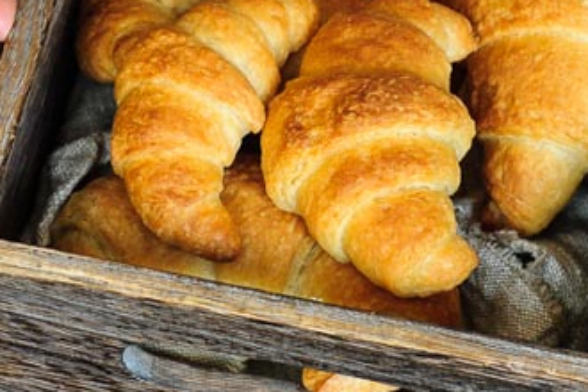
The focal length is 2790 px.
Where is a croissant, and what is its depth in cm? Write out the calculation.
Pixel: (255, 262)
Edge pixels: (66, 202), (458, 326)
Apparent size = √((458 - 66)² + (326 - 202)²) = 411 px
True size ≈ 12.4 cm
Distance from the camera = focal length × true size / apparent size = 2790 × 12.4 / 411 = 84.2 cm
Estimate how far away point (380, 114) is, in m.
0.824
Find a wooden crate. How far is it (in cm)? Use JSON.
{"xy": [150, 330], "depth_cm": 80.2}
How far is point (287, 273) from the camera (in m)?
0.836
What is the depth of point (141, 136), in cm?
84.1
